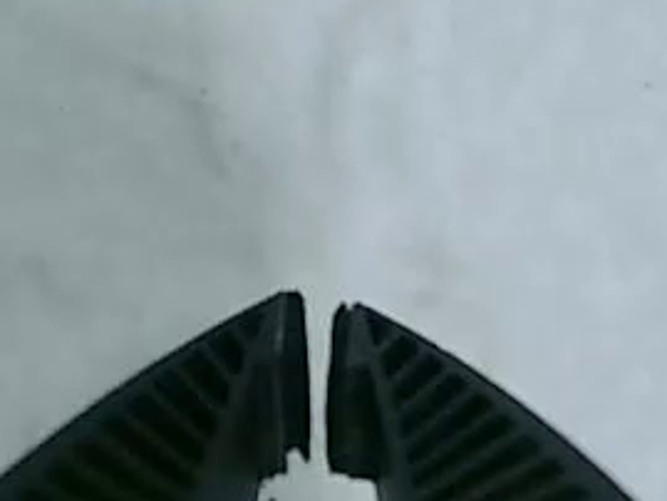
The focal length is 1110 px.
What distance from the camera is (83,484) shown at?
0.10m

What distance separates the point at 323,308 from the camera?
0.478ft

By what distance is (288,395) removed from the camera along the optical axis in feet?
0.41

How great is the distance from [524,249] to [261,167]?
0.115 ft

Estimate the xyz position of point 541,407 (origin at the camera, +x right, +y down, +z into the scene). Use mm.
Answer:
(27, 20, 147)

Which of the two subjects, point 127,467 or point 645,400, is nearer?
point 127,467

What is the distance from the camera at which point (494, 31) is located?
0.14 metres

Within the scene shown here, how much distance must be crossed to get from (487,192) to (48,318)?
2.36 inches

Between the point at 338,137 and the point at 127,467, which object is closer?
the point at 127,467

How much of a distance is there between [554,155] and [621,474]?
4.4 cm

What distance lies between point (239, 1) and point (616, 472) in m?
0.08

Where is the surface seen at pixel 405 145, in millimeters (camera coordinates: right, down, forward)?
(9, -13, 139)

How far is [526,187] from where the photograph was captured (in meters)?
0.14

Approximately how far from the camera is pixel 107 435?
105 millimetres

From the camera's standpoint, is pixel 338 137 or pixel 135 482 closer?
pixel 135 482

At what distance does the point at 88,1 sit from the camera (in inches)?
5.43

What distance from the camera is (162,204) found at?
14.4cm

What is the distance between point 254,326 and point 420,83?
0.121 feet

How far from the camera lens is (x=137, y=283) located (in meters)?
0.15

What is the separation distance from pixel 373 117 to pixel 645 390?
5.0cm

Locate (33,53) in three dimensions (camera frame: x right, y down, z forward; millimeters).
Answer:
(-38, -25, 140)
